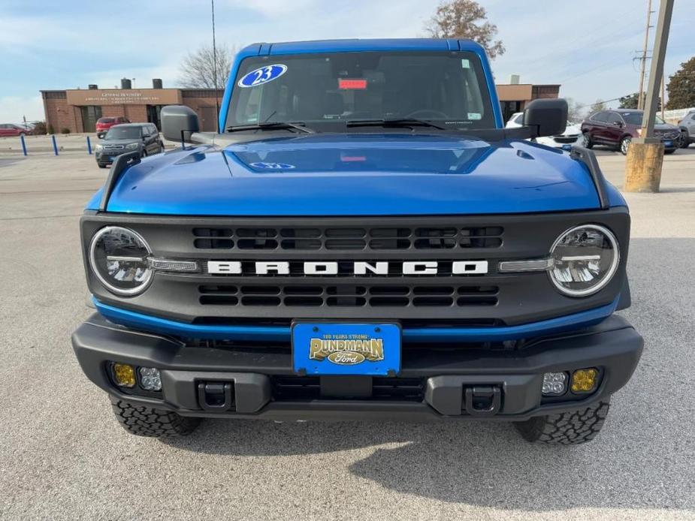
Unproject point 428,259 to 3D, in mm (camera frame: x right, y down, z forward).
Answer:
(277, -4, 1785)

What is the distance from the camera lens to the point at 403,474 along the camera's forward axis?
2305 mm

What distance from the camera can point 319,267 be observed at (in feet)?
5.93

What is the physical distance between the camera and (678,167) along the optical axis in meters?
15.0

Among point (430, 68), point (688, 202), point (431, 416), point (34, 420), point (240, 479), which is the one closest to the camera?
point (431, 416)

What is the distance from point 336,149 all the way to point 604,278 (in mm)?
1242

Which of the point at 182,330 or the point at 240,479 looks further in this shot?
the point at 240,479

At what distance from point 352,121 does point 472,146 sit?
83 cm

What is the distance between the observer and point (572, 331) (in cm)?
195

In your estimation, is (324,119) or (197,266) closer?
(197,266)

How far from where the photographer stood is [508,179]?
1904 mm

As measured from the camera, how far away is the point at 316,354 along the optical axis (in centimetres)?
182

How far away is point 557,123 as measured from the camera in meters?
3.16

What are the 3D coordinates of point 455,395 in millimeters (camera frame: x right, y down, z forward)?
(371, 463, 1797)

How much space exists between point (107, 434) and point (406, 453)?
1.49m

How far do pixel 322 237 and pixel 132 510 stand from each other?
4.51 ft

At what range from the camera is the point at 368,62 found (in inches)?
132

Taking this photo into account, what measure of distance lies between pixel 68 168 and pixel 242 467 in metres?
22.0

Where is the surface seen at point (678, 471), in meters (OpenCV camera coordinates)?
(1.44, 0.92, 2.28)

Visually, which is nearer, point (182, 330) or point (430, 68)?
point (182, 330)

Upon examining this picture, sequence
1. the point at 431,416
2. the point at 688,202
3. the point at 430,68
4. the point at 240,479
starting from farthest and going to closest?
the point at 688,202 → the point at 430,68 → the point at 240,479 → the point at 431,416

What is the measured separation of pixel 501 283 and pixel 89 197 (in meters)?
12.1

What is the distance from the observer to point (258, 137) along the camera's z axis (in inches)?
117
